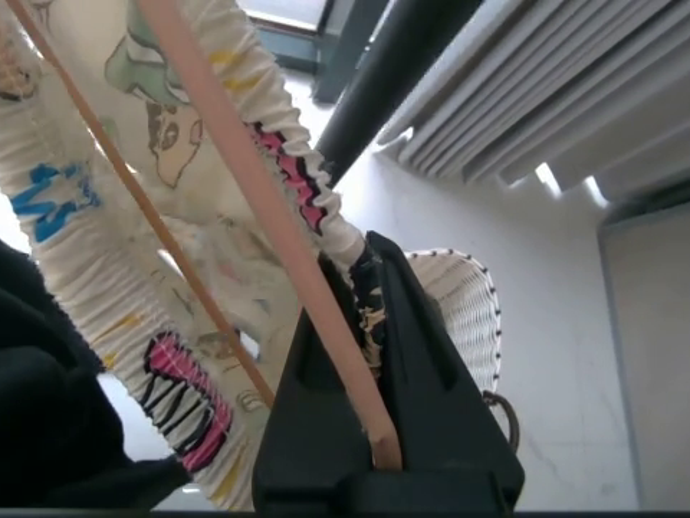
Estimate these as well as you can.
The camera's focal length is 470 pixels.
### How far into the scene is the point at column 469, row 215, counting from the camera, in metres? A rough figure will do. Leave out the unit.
1.4

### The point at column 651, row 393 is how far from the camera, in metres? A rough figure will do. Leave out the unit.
1.3

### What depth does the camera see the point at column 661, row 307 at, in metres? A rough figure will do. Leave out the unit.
1.3

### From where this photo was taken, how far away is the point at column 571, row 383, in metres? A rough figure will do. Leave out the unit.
1.4

